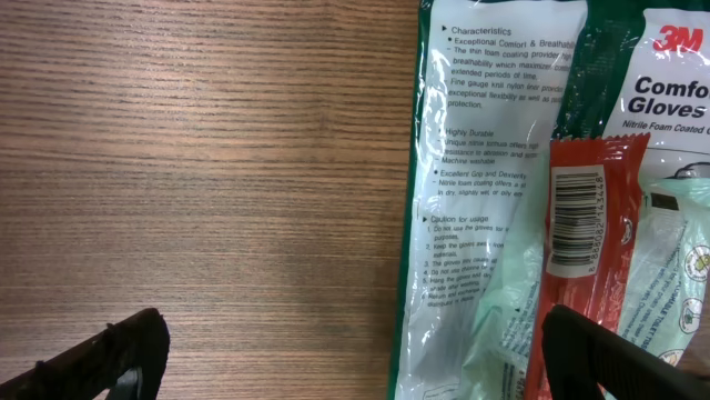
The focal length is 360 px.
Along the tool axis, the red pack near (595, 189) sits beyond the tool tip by 1.9 centimetres.
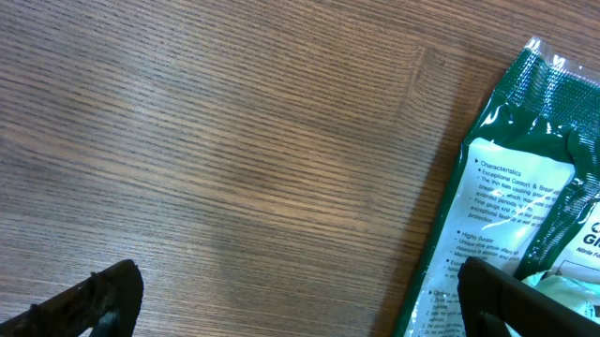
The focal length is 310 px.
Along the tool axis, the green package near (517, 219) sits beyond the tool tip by 5.0 centimetres.
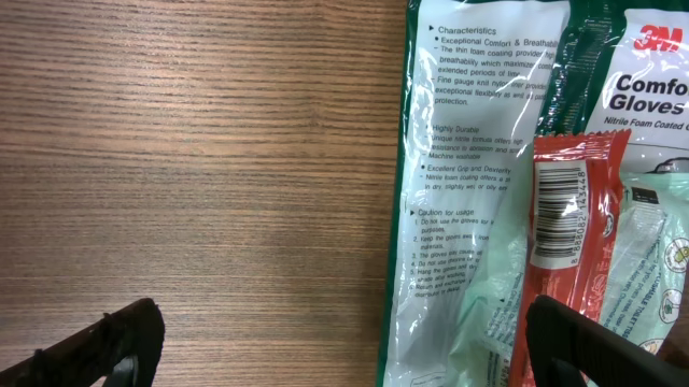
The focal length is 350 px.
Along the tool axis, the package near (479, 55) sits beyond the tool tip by 6.3 centimetres.
